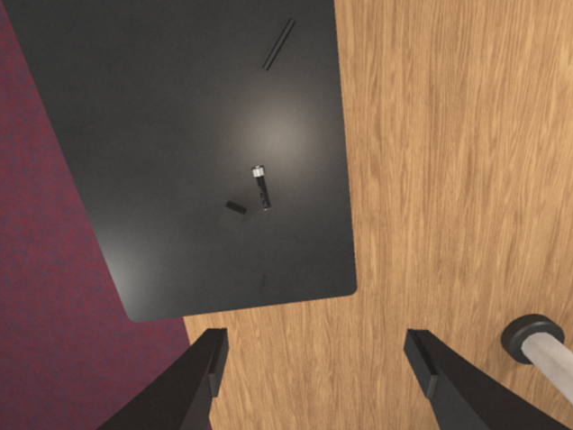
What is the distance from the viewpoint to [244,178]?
40.2 cm

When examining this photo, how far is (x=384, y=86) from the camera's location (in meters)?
0.365

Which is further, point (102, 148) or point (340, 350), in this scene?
point (340, 350)

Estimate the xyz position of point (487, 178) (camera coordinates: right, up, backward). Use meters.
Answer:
(0.287, 0.051, -0.403)

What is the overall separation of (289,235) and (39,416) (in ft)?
6.937

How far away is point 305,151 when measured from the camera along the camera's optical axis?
15.34 inches

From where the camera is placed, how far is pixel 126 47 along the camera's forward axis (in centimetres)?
34.9

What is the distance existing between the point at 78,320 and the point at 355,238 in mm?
1536

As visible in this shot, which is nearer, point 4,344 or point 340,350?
point 340,350

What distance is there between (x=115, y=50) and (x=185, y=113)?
0.106m

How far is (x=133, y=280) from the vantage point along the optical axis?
1.497 ft

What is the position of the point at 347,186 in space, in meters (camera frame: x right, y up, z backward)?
(0.087, 0.041, -0.405)

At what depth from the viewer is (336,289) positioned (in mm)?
461

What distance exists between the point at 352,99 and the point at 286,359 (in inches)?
17.43

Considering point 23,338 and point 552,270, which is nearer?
point 552,270

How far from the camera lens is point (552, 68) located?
0.357m

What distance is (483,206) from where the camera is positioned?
0.417 metres
